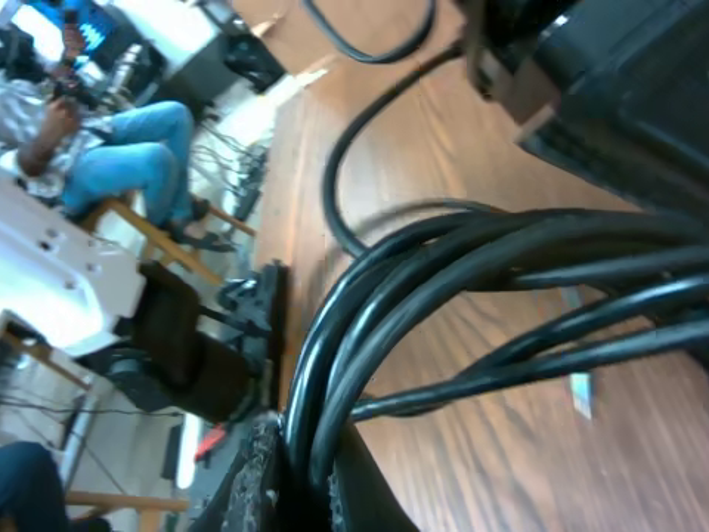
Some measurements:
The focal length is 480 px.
the small pale tag at 579,392 range from camera = 28.2 cm
the point at 34,411 depth (from camera) = 193.9 cm
direct distance the point at 499,413–the small pale tag at 579,392 = 4.7 cm
the point at 216,121 vs the point at 499,413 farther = The point at 216,121
the point at 108,449 depth from viewpoint = 189.1 cm
dist the point at 14,207 to the point at 216,121 = 326.3 cm
the point at 439,494 camera range = 29.3 cm
the point at 290,212 depth (from camera) = 57.5 cm
